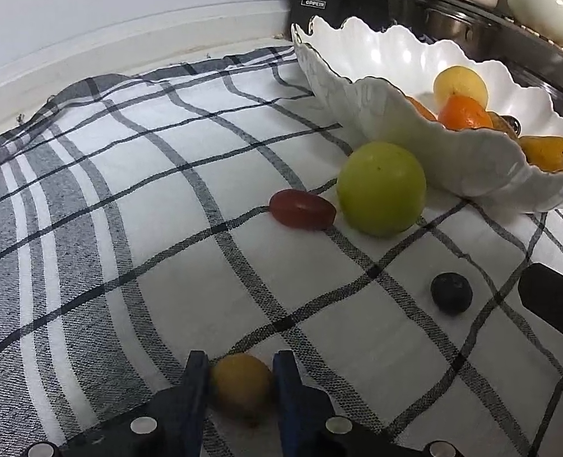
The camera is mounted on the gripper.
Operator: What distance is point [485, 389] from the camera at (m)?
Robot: 0.121 meters
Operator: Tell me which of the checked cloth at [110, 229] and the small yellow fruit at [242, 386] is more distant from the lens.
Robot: the checked cloth
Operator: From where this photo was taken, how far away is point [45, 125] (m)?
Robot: 0.252 meters
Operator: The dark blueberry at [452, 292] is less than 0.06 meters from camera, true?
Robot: no
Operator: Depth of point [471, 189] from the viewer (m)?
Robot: 0.182 meters
